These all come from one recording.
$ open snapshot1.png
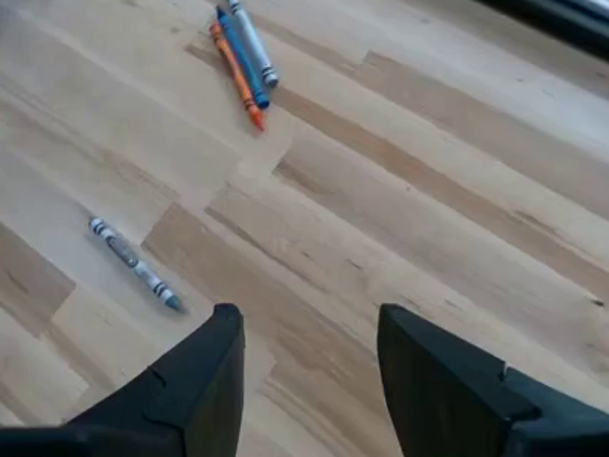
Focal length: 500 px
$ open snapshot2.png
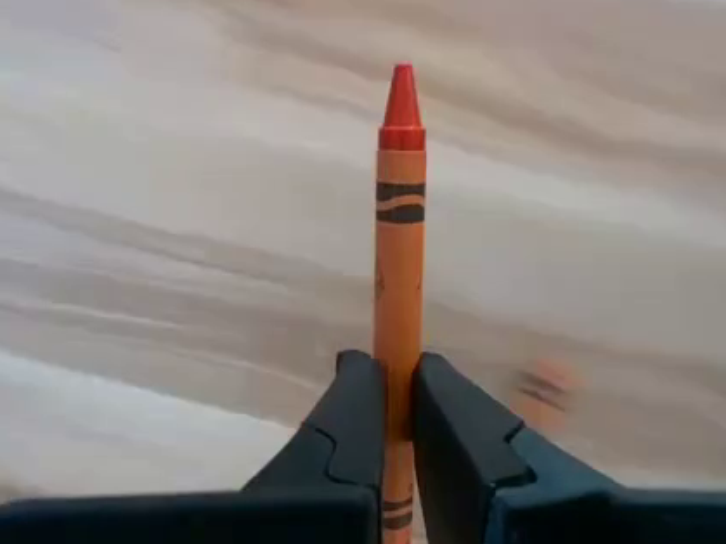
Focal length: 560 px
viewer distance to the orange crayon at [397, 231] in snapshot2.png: 0.090 metres
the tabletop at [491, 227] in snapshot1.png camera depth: 0.314 metres
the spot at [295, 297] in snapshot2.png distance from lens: 0.186 metres
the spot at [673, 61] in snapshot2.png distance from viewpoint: 0.181 metres
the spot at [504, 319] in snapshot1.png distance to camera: 0.298 metres
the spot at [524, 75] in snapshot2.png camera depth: 0.183 metres
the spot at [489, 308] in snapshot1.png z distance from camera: 0.300 metres
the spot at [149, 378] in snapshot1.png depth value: 0.067 metres
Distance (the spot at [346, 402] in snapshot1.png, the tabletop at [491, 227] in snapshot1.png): 0.140 metres
